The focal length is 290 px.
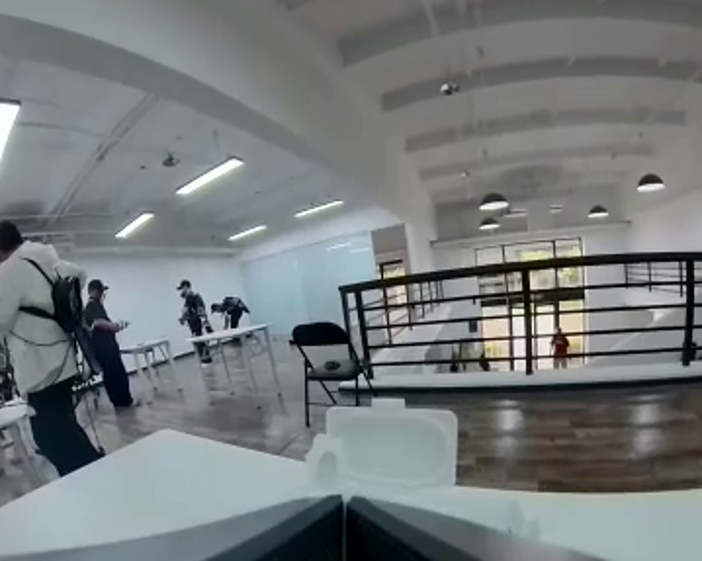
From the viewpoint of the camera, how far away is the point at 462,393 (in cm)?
229.7

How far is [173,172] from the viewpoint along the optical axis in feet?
15.246

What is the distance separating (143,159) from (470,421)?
17.606 feet

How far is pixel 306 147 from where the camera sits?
7.762 feet

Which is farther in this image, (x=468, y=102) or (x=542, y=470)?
(x=468, y=102)

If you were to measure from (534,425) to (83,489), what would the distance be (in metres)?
2.140

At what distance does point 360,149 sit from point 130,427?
13.150 feet

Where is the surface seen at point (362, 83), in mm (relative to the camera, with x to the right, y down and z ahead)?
(153, -2592, 3699)

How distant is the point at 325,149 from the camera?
256.6cm

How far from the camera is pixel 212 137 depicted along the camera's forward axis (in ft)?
13.356

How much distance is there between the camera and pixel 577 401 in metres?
1.717

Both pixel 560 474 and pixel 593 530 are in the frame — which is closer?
pixel 593 530

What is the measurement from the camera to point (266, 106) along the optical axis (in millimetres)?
1851

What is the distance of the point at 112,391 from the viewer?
10.147 feet

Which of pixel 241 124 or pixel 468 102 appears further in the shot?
pixel 468 102

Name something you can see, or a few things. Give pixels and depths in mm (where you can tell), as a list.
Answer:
- raised white lid [390,442]: 165 mm
- chair [331,358]

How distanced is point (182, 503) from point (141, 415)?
3.609 meters

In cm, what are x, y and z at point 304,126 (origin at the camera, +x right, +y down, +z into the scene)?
(-35.3, -121.1, 226.5)
